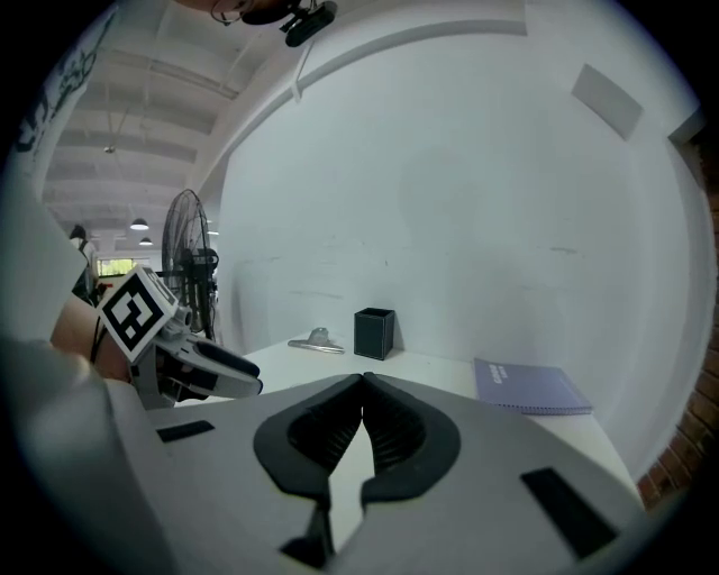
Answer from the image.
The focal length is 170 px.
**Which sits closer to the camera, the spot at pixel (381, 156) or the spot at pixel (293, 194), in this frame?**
the spot at pixel (381, 156)

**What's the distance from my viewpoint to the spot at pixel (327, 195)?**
587 millimeters

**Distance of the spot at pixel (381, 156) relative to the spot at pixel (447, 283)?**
453 millimeters

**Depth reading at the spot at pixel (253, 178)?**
886 millimeters

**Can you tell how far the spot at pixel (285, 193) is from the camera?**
710 millimeters

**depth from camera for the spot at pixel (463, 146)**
354 millimeters

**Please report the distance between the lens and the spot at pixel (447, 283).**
414 millimeters

